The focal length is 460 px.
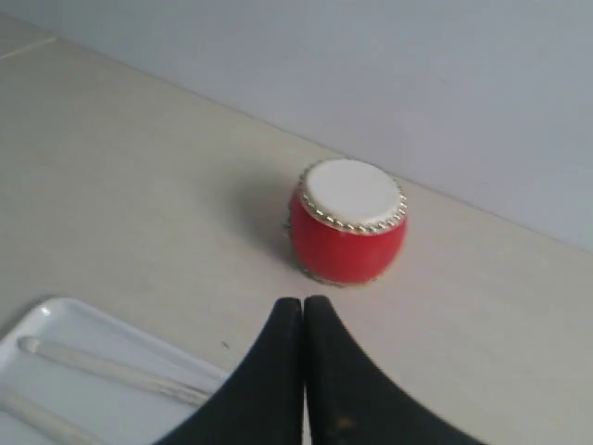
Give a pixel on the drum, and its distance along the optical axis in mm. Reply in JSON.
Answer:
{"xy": [350, 220], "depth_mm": 471}

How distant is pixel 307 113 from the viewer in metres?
0.729

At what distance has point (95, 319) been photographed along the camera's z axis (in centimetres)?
46.6

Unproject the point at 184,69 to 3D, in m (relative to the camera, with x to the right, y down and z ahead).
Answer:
(-0.195, -0.238, 0.811)

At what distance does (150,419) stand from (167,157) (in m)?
0.380

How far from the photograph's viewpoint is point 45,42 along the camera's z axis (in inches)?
34.92

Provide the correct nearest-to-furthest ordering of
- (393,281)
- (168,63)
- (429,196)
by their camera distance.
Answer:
(393,281) → (429,196) → (168,63)

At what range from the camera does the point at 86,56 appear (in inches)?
34.09

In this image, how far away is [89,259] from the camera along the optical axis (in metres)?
0.524

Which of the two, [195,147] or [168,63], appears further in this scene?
[168,63]

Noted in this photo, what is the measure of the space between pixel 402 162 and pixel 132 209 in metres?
0.392

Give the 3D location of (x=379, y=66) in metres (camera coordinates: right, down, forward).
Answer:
(0.114, -0.187, 0.619)

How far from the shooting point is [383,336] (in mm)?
492

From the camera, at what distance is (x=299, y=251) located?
51.9 cm

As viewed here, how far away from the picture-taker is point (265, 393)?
0.075 meters

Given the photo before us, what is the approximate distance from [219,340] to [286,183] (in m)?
0.268

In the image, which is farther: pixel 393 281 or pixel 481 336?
pixel 393 281

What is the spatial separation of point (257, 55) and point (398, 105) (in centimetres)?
23.5
